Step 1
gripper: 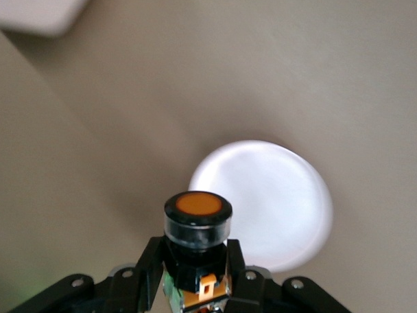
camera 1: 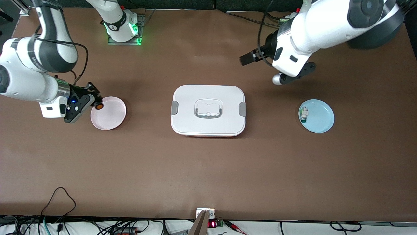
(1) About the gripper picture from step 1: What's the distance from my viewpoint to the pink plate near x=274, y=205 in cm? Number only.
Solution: 36.7
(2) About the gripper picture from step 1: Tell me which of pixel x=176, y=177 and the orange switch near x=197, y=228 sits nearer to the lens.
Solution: orange switch near x=197, y=228
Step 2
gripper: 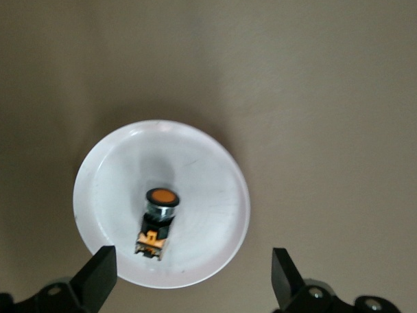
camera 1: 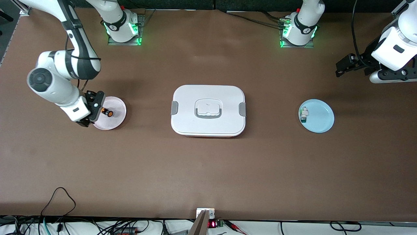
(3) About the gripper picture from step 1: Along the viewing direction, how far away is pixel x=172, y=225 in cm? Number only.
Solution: 13.8
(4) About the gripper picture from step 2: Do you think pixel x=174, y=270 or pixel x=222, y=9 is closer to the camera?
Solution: pixel x=222, y=9
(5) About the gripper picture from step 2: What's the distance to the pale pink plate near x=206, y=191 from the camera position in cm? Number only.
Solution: 29.0
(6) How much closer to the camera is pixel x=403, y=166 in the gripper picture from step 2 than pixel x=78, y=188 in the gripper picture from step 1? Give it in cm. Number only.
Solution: 17.8
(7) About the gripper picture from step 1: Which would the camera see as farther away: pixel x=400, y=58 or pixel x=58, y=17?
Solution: pixel x=58, y=17
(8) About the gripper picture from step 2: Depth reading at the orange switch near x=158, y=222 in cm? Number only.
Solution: 26.5
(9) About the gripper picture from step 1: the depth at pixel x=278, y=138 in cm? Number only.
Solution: 35.1
